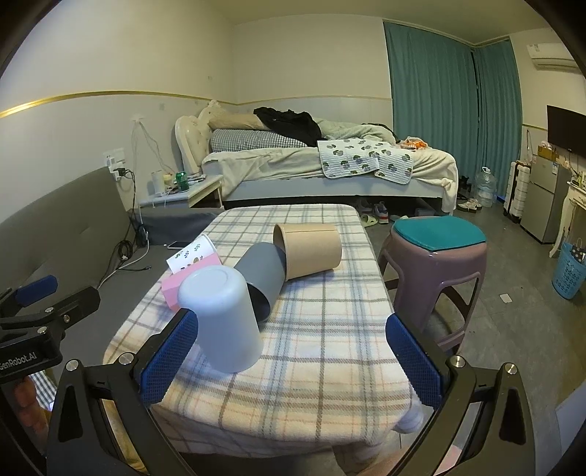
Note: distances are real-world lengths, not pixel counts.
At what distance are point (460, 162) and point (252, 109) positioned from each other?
3.143 metres

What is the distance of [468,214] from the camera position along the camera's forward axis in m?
1.759

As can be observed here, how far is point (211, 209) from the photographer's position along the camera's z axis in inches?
35.63

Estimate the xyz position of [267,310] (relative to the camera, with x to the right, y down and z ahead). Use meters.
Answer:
(-0.031, 0.078, 0.265)

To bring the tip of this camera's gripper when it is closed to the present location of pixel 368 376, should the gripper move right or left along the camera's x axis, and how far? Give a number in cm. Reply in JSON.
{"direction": "right", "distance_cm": 7.6}

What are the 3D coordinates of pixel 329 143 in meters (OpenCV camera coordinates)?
(0.264, -0.732, 1.483)

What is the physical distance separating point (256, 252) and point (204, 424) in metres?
0.225

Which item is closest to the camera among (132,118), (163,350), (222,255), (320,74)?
(163,350)

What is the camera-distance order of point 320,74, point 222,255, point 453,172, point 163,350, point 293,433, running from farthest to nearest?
point 320,74, point 453,172, point 222,255, point 293,433, point 163,350

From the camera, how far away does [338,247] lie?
331mm

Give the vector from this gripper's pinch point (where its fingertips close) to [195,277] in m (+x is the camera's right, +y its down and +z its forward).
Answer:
(-0.093, -0.007, 0.069)

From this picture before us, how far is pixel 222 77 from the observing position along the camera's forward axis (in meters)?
2.053

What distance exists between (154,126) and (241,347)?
157.5cm

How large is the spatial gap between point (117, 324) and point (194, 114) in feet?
6.034

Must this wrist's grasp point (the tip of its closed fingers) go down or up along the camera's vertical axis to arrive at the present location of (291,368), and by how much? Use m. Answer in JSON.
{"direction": "down", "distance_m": 0.093}

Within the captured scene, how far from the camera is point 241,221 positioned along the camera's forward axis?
1.913 feet

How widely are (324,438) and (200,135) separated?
75.95 inches

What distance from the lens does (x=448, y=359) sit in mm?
61

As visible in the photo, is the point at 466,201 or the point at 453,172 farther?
the point at 466,201

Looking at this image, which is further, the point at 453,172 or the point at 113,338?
the point at 453,172

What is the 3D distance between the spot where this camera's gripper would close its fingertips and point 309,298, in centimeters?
18.7

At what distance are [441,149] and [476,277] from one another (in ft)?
10.023

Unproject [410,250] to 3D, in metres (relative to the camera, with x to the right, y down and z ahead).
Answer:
(0.291, 0.011, 0.508)

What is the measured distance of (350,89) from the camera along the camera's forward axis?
7.713ft

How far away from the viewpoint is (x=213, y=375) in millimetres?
206

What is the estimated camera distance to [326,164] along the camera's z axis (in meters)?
1.443

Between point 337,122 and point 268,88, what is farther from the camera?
point 268,88
